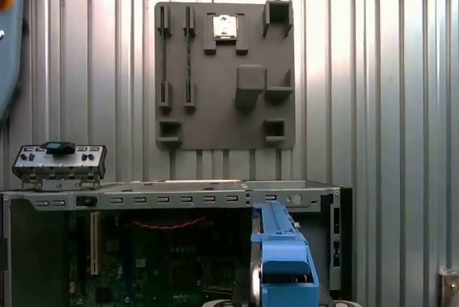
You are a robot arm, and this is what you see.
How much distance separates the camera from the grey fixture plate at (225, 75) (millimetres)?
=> The grey fixture plate at (225, 75) sits about 474 millimetres away.
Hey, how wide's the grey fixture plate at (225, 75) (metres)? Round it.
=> Around 0.20 metres across.
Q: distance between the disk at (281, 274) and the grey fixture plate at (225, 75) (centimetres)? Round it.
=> Somewhere around 40 centimetres.
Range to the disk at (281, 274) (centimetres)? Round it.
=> 12 centimetres from the camera.
